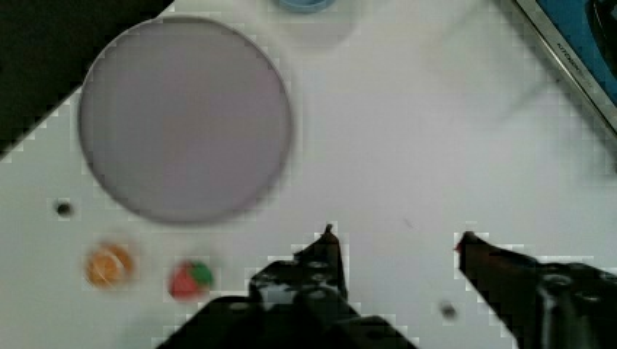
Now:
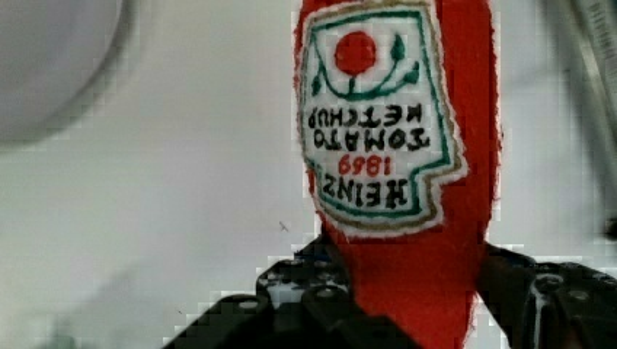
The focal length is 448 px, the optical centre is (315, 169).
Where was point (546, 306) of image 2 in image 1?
on the gripper
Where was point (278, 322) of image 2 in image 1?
on the gripper
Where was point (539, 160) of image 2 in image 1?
[322, 107]
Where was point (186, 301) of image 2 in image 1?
[148, 243]
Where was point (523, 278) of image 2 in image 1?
on the gripper
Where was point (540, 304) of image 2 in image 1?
on the gripper
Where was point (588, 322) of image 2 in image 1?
on the gripper
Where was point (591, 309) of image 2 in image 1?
on the gripper
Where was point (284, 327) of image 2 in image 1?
on the gripper
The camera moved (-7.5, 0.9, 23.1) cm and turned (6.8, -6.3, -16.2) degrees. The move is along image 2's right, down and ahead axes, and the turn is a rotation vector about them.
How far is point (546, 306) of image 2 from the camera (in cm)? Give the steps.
Match in image 1: it moves with the camera, so can't triangulate
Depth by eye: about 11.6 cm
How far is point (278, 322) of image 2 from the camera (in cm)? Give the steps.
Match in image 1: it moves with the camera, so can't triangulate
Depth by eye: about 10.6 cm
